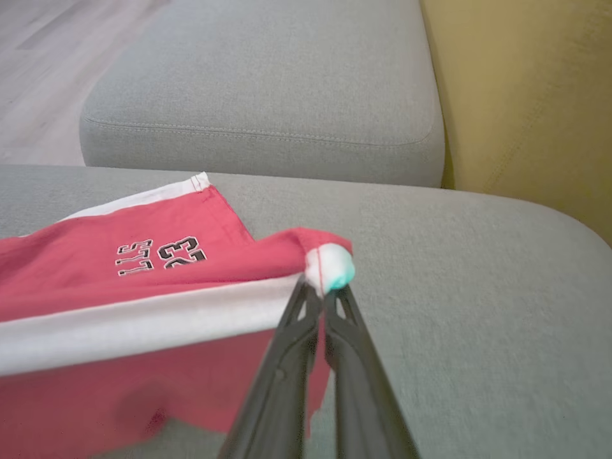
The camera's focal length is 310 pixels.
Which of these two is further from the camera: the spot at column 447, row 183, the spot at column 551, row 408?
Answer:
spot at column 447, row 183
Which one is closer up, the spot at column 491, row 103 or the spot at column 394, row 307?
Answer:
spot at column 394, row 307
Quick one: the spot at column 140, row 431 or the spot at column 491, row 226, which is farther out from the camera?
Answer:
spot at column 491, row 226
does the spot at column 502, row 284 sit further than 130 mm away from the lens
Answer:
Yes
